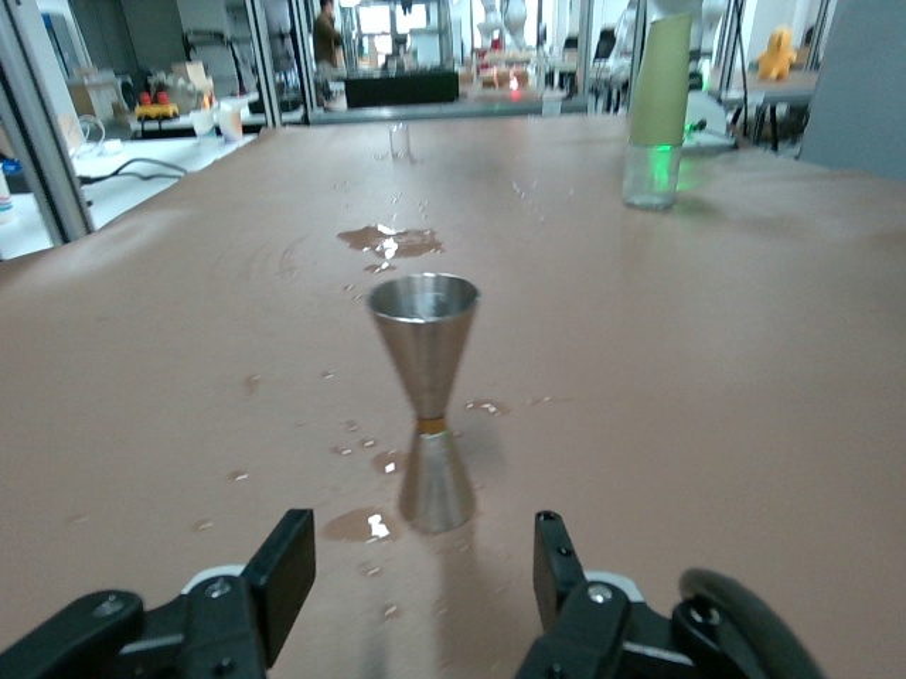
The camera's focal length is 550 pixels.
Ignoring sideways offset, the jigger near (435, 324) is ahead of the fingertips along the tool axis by 6.0 cm.
